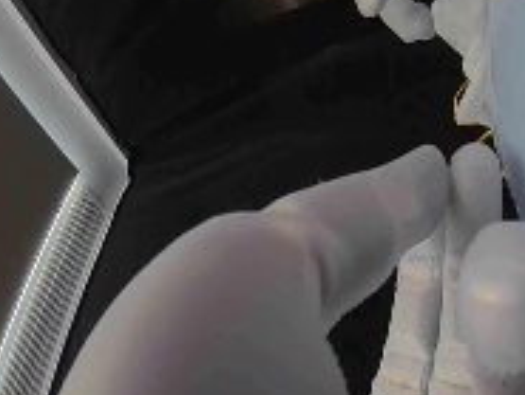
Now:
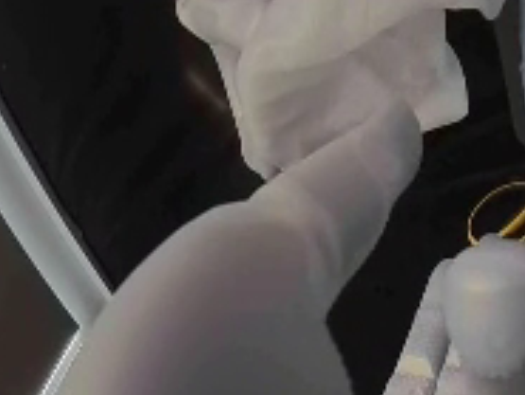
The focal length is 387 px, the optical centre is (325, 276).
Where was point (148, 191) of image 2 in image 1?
[145, 26]
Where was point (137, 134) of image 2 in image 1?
out of view
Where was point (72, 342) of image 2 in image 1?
[73, 185]
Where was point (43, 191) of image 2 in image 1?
[36, 36]
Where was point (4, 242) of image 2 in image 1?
[0, 95]
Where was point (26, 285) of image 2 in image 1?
[25, 133]
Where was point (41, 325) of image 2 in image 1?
[41, 169]
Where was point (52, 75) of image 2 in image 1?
out of view
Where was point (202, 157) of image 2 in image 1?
out of view
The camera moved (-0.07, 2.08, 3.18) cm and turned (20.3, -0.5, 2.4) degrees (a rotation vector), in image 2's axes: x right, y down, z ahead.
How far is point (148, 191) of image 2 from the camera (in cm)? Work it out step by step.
Same point in image 1: (145, 26)
Lens distortion: too large to triangulate
Depth ≈ 125.4 cm
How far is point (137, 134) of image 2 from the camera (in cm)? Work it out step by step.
Same point in image 1: out of view, so can't triangulate
Depth ≈ 114.5 cm
